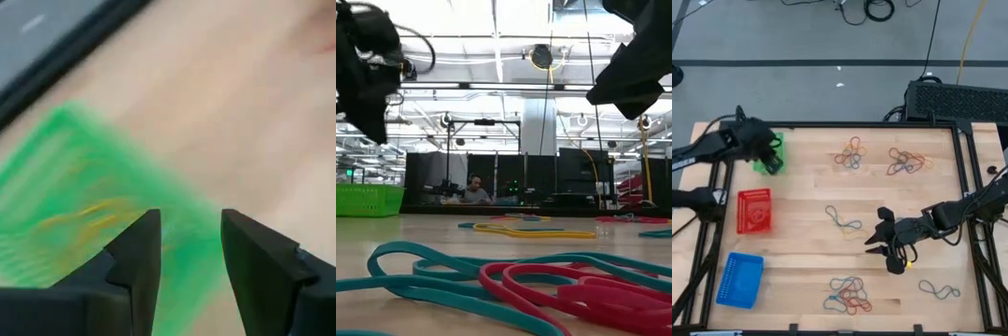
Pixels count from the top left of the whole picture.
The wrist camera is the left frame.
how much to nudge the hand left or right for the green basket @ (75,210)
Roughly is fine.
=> 8 cm to the left
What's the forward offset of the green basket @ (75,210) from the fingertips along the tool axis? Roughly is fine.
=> 12 cm
